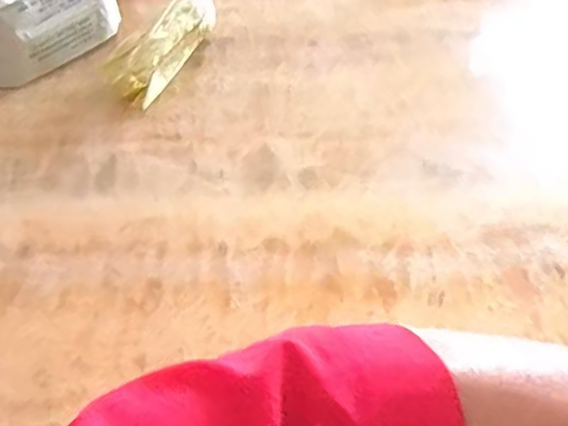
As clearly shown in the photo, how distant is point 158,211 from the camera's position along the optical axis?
1.464 feet

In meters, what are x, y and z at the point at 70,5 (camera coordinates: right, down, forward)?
(-0.222, -0.215, 0.598)

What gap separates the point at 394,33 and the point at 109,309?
1.440 ft

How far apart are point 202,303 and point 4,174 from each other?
22.1 centimetres

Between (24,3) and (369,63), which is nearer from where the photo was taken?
(24,3)

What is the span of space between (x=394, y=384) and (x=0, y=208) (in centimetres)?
36.2

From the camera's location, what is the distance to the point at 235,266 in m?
0.412

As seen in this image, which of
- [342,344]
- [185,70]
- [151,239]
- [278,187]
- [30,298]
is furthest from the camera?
[185,70]

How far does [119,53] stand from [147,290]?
0.861 ft

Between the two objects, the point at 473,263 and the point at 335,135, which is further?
the point at 335,135

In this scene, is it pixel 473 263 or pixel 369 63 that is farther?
pixel 369 63

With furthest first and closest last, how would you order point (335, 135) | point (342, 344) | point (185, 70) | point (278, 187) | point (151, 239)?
point (185, 70) → point (335, 135) → point (278, 187) → point (151, 239) → point (342, 344)

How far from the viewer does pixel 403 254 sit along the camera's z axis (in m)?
0.421

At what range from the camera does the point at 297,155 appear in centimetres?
50.3

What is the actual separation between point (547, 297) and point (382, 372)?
0.757ft

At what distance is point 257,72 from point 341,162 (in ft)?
0.543

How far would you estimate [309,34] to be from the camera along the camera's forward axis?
0.664 m

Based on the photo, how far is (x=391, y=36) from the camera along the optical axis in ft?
2.128

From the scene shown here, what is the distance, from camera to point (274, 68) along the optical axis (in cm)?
60.9

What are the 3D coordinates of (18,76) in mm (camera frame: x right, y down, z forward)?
(-264, -135, 572)

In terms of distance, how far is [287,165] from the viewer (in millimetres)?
490

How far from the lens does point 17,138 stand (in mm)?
514

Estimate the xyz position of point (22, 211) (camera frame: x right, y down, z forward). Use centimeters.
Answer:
(-20.3, -0.1, 45.0)
